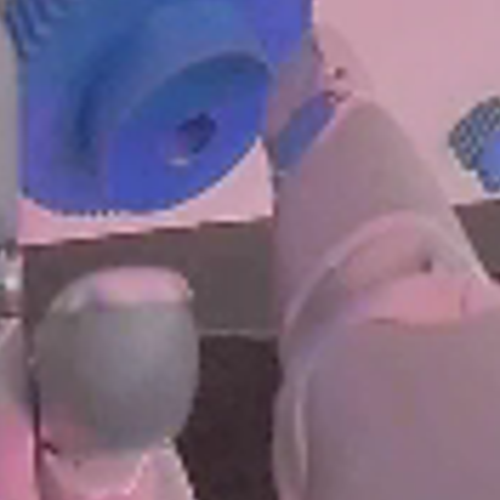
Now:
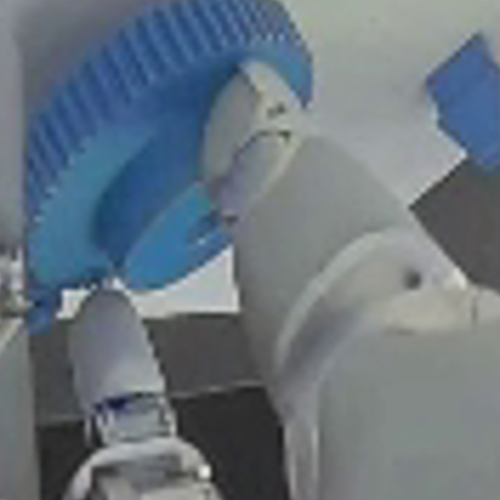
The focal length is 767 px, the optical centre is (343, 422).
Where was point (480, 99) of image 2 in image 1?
out of view
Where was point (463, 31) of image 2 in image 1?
out of view
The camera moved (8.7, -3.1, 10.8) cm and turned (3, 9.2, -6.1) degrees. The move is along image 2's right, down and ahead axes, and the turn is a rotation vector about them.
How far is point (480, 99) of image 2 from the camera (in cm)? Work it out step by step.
Match in image 1: out of view, so can't triangulate
Depth ≈ 19.9 cm
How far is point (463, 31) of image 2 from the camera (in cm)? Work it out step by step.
Match in image 1: out of view, so can't triangulate
Depth ≈ 19.2 cm
